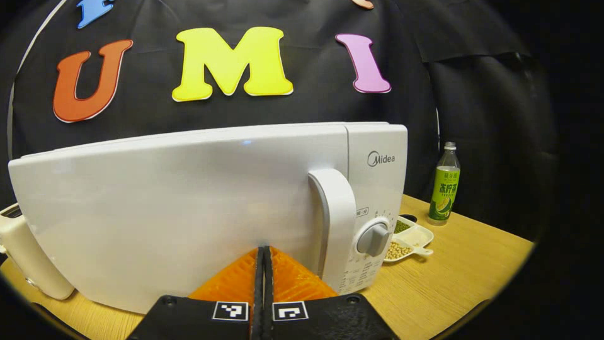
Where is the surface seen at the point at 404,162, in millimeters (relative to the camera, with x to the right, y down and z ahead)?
(98, -7, 174)

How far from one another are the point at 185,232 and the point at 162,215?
0.84 inches

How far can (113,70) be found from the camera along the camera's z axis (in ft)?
1.03

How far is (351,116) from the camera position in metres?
0.61

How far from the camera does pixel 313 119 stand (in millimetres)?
570

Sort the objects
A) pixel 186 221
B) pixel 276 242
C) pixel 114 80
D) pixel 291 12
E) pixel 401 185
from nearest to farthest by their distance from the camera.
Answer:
pixel 186 221, pixel 276 242, pixel 401 185, pixel 114 80, pixel 291 12

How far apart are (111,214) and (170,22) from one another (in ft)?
2.18

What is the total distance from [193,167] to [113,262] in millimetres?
136

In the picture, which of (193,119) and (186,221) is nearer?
(186,221)

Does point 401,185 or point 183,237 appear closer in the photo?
point 183,237

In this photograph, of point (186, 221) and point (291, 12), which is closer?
point (186, 221)

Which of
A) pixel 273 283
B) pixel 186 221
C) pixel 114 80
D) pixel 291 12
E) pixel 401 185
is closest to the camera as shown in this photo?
pixel 273 283

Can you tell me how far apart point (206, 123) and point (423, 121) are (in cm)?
80.0

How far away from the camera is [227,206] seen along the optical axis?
0.12 metres

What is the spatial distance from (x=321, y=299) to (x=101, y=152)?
0.538 ft

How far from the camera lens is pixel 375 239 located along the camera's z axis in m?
0.17

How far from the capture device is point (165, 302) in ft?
0.18

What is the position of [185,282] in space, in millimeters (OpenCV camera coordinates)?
(-95, 115, 128)

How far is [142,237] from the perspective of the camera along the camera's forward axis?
107 mm

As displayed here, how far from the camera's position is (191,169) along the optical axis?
111 mm

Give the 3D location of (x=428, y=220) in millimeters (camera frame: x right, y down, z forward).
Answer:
(324, 142, 418)

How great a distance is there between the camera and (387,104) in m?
0.66
